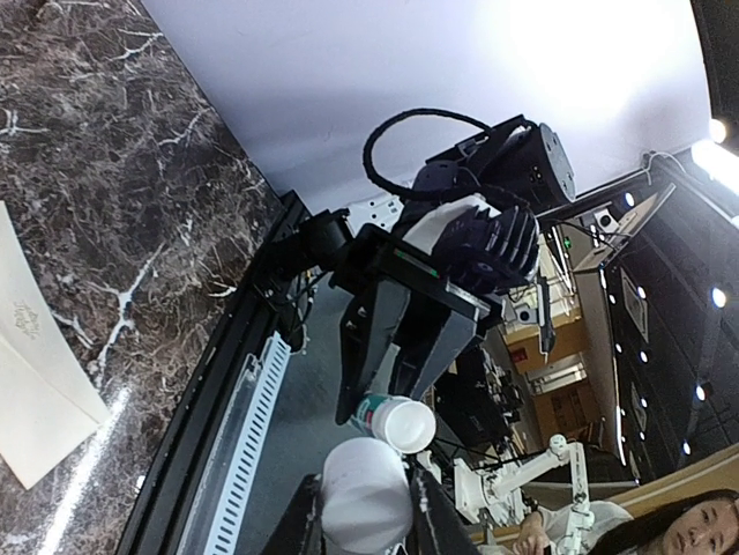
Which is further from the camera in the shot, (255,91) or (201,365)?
(255,91)

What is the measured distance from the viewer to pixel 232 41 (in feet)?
2.056

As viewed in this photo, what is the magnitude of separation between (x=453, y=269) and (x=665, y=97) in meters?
0.777

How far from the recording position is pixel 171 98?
531 millimetres

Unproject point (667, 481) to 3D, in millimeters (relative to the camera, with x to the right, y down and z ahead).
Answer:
(1821, 1194, 1635)

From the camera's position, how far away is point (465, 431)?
3632 millimetres

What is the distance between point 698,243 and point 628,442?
356.1cm

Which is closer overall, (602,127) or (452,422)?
(602,127)

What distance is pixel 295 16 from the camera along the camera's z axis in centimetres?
59.7

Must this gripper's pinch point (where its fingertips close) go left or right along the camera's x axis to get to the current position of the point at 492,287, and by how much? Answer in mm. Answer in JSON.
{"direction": "right", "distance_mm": 58}

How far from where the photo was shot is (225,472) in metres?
0.380

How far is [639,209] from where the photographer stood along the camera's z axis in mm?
655

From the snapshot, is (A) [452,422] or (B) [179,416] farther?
(A) [452,422]

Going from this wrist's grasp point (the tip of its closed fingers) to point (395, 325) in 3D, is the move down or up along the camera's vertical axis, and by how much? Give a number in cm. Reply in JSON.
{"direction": "up", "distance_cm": 3.0}

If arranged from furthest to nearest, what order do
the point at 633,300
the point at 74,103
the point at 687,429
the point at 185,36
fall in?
the point at 633,300
the point at 687,429
the point at 185,36
the point at 74,103

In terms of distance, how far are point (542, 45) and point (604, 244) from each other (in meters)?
0.398

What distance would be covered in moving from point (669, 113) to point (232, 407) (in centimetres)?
93.8

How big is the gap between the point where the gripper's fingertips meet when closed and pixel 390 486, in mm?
12

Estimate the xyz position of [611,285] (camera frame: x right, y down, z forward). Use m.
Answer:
(3.793, 0.087, 5.165)

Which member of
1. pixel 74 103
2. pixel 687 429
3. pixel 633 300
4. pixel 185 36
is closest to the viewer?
pixel 74 103

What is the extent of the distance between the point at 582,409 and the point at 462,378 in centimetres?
335.3

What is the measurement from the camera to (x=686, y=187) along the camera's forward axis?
0.525 metres

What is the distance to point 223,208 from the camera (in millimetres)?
568

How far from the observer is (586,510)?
684 millimetres

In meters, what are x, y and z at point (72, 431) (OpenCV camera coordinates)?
(-0.236, 0.125, 0.250)

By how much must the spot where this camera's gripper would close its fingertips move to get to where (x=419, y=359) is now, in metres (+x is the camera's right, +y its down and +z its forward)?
(0.031, -0.010, 0.123)

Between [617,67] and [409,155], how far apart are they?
0.456 metres
